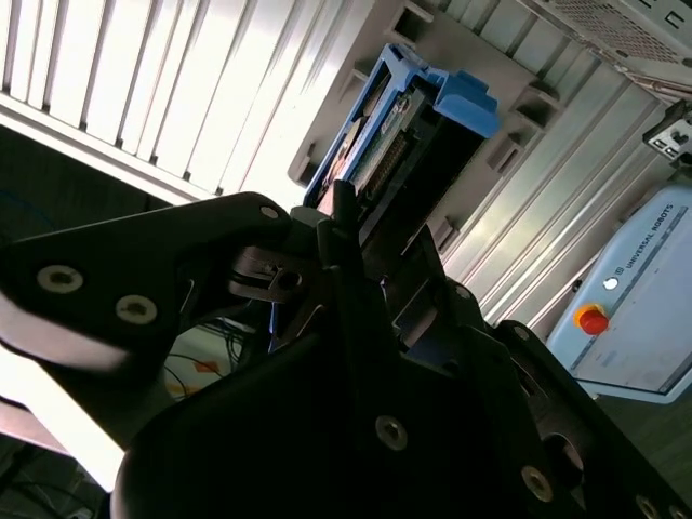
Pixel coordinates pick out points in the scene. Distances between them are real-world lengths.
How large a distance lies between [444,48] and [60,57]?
1.260ft

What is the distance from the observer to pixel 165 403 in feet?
0.233

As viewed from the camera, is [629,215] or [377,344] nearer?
[377,344]

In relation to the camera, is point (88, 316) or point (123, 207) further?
point (123, 207)

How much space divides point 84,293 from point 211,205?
4.0cm

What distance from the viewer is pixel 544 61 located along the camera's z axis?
41.3 cm

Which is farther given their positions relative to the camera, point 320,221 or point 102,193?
point 102,193

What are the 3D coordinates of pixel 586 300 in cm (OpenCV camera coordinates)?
(28.5, 5.1, 50.1)

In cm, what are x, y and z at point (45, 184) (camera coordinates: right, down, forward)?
(-97.4, -23.7, 137.8)

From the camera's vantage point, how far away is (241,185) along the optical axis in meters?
0.491

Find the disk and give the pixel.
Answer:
(391,146)

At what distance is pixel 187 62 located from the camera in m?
0.426

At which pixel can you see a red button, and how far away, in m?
(593, 320), 0.499 m

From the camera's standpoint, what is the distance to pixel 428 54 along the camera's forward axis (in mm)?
409

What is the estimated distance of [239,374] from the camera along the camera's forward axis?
7.3 cm

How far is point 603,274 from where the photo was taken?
482 mm

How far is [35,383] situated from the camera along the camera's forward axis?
69mm

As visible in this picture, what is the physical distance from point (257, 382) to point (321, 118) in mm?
405

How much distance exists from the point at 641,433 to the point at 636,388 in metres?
1.865
